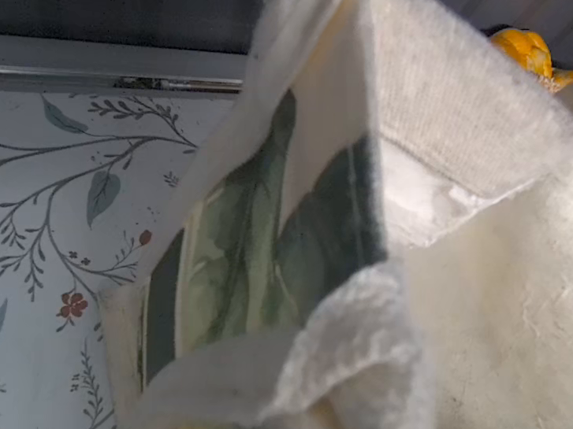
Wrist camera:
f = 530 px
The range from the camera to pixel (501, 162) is 14 cm.
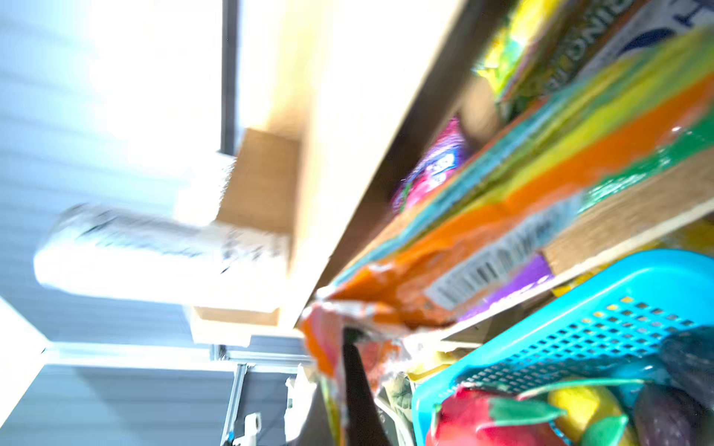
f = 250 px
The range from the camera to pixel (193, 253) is 17 cm.
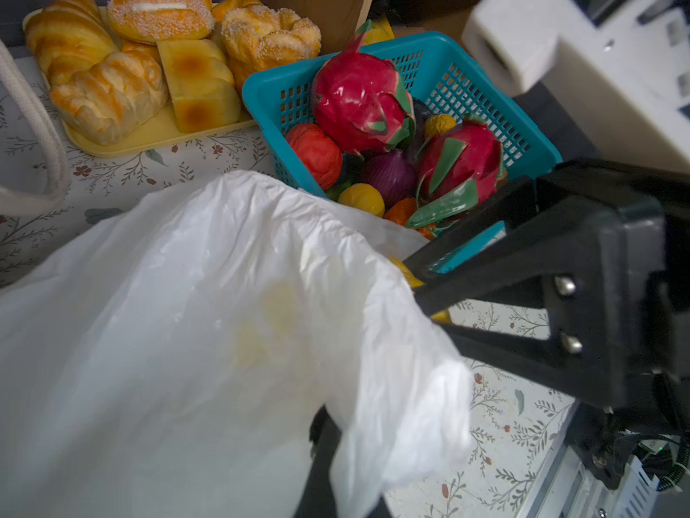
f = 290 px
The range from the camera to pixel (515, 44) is 9 cm.
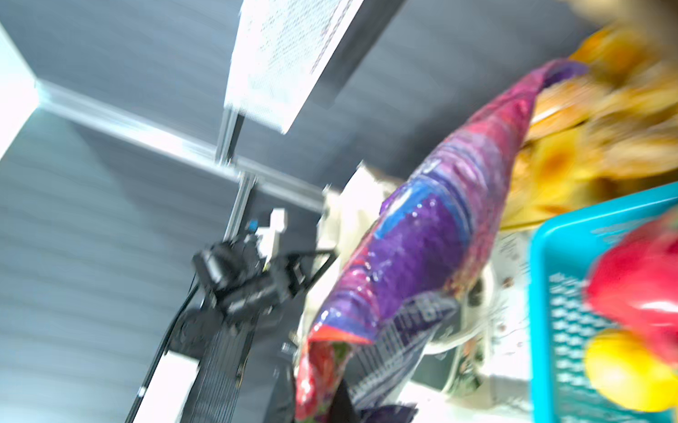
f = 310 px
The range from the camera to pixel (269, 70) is 40 cm.
